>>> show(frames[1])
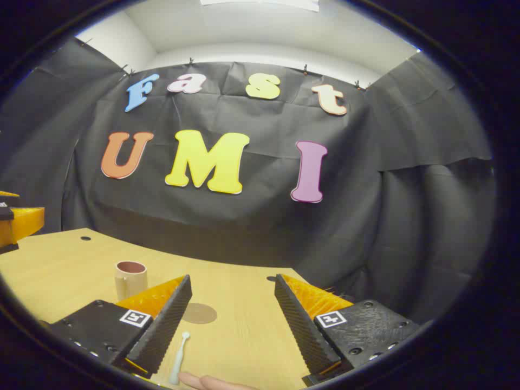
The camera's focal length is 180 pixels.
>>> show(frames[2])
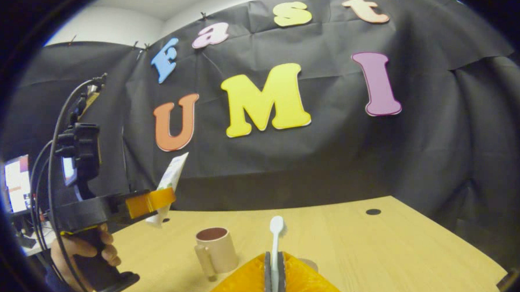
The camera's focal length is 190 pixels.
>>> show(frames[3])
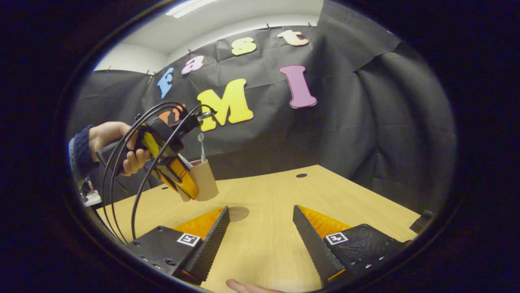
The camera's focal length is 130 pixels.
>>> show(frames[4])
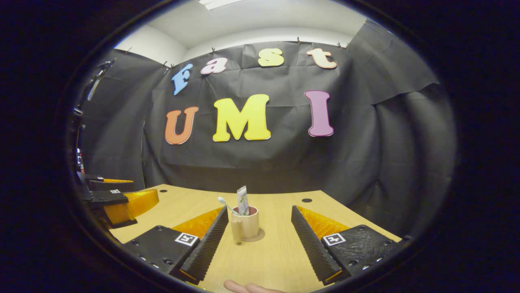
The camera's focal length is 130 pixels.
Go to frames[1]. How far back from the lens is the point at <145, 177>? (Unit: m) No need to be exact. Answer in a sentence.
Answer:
The depth is 0.71 metres.
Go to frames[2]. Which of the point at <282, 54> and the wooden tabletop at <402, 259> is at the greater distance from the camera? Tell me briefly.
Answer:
The point at <282, 54>.
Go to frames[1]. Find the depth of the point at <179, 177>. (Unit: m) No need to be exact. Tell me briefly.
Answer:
Depth: 0.74 metres.
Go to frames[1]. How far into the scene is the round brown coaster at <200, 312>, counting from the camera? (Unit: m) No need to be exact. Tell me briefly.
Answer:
Somewhere near 0.32 metres.
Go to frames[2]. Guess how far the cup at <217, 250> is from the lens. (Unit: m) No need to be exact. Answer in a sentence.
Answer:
The camera is 0.31 metres from the cup at <217, 250>.
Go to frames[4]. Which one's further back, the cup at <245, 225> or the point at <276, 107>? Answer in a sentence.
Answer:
The point at <276, 107> is farther.
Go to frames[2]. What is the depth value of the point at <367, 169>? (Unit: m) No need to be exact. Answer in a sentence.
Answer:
The point at <367, 169> sits about 0.63 metres away.
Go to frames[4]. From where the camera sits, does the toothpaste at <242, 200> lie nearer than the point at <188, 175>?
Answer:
yes
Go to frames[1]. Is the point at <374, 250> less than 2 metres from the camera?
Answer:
yes
